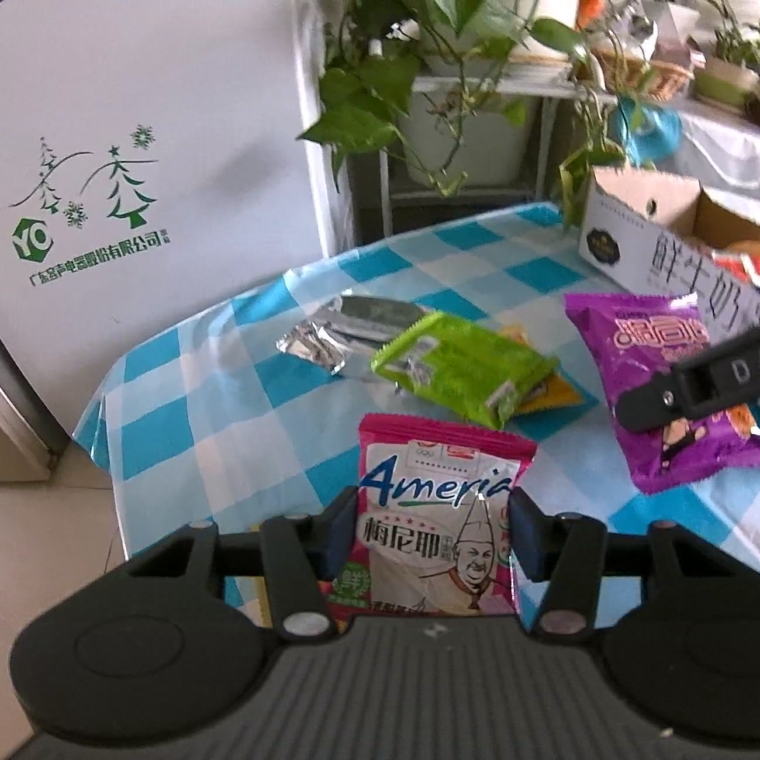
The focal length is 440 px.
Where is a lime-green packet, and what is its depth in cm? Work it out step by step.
Pixel: (447, 360)
Endpoints: (395, 338), (526, 394)
Size in the image = sqrt((526 - 395)**2 + (394 - 338)**2) = 142 px
Actual size ~ 7.9 cm
Distance = focal length * actual size / size in the image = 440 * 7.9 / 142 = 24.5 cm
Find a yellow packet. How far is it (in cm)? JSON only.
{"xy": [551, 394], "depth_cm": 23.3}
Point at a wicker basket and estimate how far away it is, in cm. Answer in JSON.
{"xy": [672, 78], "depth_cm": 41.8}
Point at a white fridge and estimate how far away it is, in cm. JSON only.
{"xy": [142, 175], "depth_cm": 29.1}
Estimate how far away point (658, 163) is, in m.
0.457
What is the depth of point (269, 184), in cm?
32.9
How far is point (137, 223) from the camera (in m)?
0.324
